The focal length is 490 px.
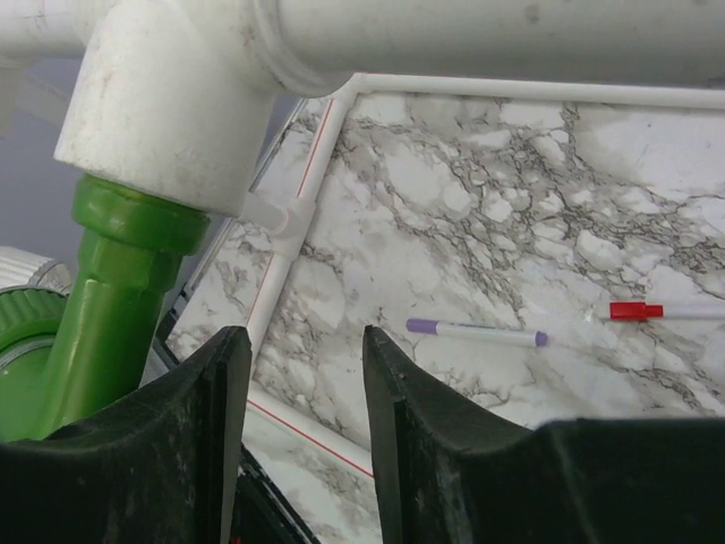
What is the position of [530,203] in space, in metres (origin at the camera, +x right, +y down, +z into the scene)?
(0.147, -0.060, 0.444)

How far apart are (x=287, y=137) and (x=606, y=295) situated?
0.405m

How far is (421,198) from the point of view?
1.634 feet

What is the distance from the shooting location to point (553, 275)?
42.2cm

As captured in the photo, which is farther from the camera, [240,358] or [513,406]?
[513,406]

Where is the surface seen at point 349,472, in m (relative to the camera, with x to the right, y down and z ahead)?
(-0.013, 0.193, 0.472)

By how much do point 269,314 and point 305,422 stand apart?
5.14 inches

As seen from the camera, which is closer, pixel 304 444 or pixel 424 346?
pixel 424 346

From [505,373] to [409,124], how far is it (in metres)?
0.271

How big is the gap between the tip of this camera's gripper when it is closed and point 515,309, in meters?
0.318

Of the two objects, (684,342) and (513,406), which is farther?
(513,406)

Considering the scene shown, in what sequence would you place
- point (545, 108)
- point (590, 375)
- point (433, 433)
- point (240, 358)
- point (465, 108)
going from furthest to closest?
point (465, 108)
point (545, 108)
point (590, 375)
point (240, 358)
point (433, 433)

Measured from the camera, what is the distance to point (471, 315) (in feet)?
1.469

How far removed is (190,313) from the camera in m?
0.634

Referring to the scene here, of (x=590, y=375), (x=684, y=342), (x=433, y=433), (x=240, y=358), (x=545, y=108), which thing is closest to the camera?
(x=433, y=433)

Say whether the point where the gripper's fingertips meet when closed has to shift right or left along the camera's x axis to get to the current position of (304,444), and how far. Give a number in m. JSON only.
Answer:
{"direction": "left", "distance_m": 0.044}

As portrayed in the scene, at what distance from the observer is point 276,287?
548mm

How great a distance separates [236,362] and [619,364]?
0.349 m

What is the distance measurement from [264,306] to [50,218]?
0.254m

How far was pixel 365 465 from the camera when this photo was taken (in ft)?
1.505

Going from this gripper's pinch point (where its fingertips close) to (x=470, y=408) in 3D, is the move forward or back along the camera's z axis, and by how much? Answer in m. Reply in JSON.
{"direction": "back", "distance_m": 0.061}

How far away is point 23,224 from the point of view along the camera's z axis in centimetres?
49.1

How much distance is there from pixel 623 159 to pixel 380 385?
0.393 metres

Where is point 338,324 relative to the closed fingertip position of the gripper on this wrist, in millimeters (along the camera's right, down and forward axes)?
(-9, 35, 366)

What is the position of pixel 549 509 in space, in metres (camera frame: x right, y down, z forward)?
(0.012, 0.016, 0.033)

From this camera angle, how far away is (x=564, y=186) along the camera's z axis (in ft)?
1.421

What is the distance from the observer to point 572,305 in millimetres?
409
